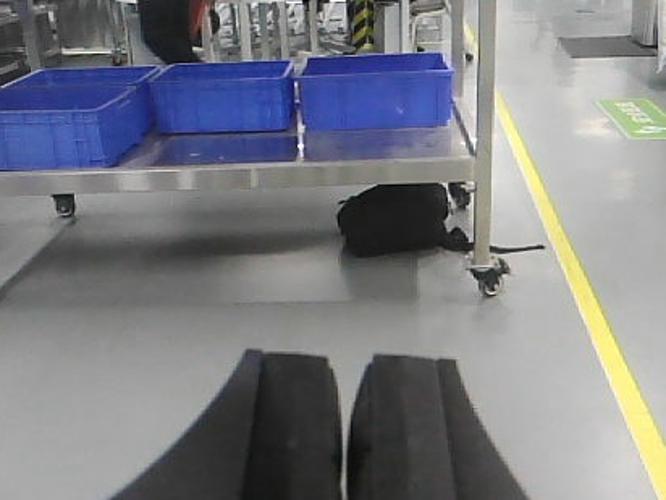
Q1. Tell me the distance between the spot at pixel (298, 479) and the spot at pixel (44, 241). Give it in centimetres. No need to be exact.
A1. 264 centimeters

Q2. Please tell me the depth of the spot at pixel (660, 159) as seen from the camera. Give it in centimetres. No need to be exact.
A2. 303 centimeters

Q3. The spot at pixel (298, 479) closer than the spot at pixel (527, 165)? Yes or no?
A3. yes

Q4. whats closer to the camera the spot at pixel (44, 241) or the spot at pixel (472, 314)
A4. the spot at pixel (472, 314)

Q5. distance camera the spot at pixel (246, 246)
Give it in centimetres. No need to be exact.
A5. 246 centimeters

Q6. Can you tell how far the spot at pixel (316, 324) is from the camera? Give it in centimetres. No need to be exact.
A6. 203 centimeters

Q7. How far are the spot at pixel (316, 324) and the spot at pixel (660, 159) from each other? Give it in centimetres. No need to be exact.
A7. 171 centimeters

